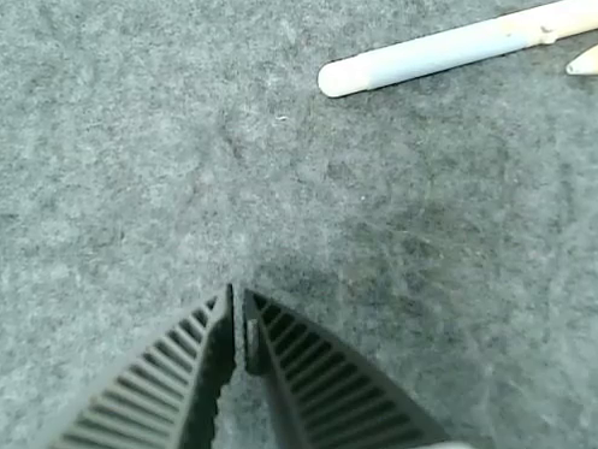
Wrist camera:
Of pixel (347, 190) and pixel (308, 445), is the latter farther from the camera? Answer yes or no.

No.

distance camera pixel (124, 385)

Its depth is about 9.7cm.

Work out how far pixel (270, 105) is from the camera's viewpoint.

It's 18.0cm away.

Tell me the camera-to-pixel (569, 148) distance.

Roughly 18.0cm.

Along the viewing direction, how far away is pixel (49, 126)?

Roughly 17.4cm.

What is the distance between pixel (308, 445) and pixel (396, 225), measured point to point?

I'd say 9.8cm.

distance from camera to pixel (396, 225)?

Close to 16.9cm.

